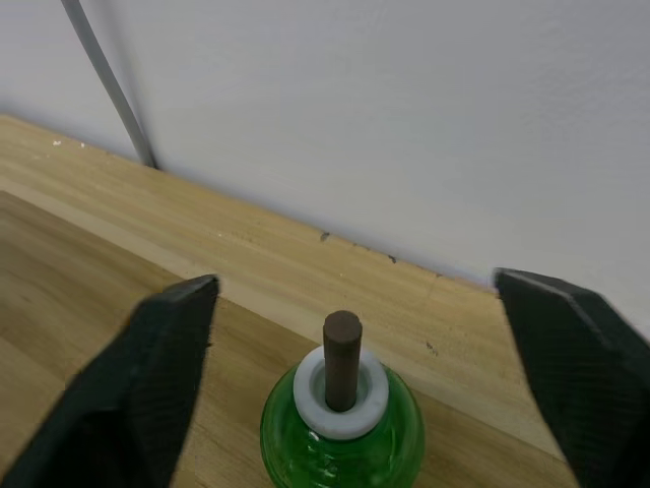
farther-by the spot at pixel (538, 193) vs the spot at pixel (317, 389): 0.047 meters.
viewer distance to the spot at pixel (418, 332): 0.158 meters.
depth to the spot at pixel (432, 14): 0.125 meters.
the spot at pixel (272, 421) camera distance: 0.105 meters.
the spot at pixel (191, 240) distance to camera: 0.194 meters.
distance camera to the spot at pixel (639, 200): 0.128 meters.
